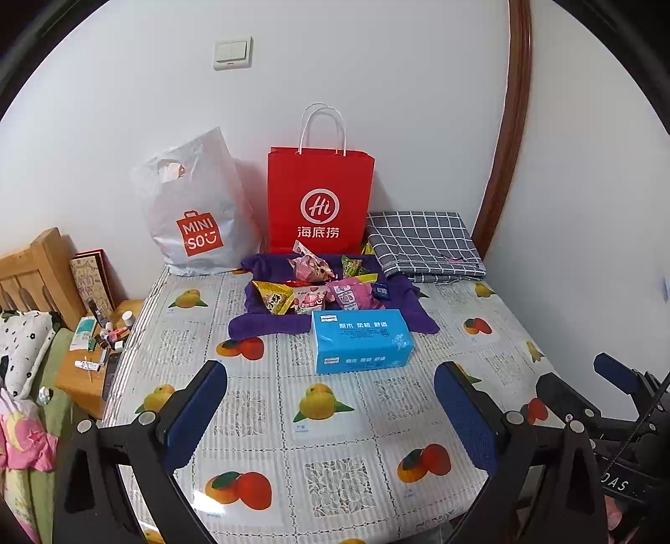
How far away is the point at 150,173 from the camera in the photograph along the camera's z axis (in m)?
0.376

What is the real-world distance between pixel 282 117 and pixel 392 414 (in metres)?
0.643

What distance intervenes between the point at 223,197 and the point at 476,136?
0.728 m

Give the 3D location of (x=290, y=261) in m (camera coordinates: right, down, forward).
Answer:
(-0.087, -0.063, 0.555)

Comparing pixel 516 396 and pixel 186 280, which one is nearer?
pixel 516 396

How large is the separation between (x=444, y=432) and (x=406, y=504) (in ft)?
0.418

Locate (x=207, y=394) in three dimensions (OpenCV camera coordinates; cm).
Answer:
(-4.9, 4.2, 8.8)

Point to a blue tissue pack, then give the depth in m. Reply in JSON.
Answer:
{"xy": [360, 340], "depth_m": 0.381}

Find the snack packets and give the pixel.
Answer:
[322, 285]

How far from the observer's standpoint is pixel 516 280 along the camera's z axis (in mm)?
676

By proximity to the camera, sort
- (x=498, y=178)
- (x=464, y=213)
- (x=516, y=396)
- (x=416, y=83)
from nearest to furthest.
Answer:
1. (x=516, y=396)
2. (x=416, y=83)
3. (x=498, y=178)
4. (x=464, y=213)

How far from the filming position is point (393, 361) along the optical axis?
15.89 inches

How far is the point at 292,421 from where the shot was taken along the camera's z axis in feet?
1.057

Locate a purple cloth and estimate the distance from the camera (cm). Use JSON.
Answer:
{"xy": [267, 324], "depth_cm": 43.8}

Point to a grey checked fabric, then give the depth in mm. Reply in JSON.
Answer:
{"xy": [423, 244], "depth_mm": 670}

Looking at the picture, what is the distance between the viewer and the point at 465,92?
0.490 m

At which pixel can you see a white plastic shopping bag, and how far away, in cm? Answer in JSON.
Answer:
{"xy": [195, 214], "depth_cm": 46.1}

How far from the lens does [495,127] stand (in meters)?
0.565

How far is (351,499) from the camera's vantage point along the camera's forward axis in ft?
0.785

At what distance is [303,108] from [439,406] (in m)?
0.672

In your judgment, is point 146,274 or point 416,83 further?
point 146,274

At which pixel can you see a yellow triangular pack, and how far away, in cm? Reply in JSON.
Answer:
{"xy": [274, 298], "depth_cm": 46.8}

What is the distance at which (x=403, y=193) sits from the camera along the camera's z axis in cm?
68.5
